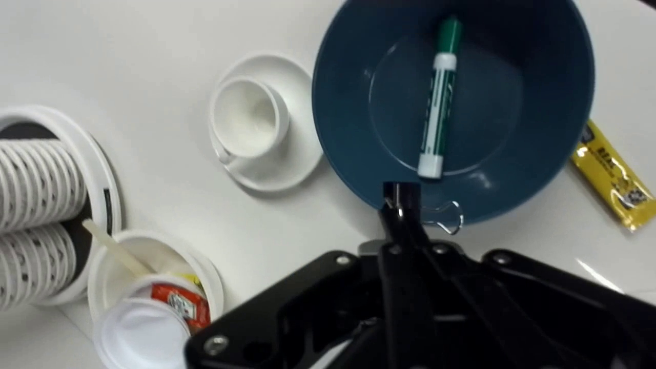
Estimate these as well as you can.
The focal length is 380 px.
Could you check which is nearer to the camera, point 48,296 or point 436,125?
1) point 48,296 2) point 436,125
2
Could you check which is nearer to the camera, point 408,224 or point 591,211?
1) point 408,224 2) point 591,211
1
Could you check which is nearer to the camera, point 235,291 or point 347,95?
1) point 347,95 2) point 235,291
1
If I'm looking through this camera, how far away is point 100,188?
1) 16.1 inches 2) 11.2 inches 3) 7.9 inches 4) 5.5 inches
1
